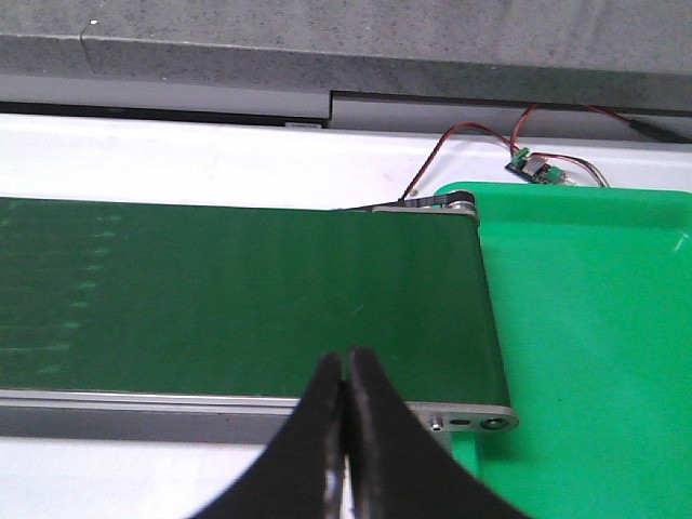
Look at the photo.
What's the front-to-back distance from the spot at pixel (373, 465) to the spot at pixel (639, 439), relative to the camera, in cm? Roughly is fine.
That's about 29 centimeters.
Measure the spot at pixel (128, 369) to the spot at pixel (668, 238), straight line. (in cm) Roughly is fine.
Looks like 46 centimeters.
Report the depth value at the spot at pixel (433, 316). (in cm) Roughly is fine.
The camera is 34 centimeters from the spot at pixel (433, 316).
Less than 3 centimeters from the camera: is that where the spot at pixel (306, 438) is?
Nope
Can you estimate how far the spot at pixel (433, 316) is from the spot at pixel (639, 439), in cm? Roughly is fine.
Around 16 centimeters.
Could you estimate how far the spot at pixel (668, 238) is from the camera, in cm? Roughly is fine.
Estimated at 48 centimeters.
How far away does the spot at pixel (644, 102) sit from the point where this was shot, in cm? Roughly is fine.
51 centimeters or so.
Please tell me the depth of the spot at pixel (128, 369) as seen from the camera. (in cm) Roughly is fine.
31 centimeters.
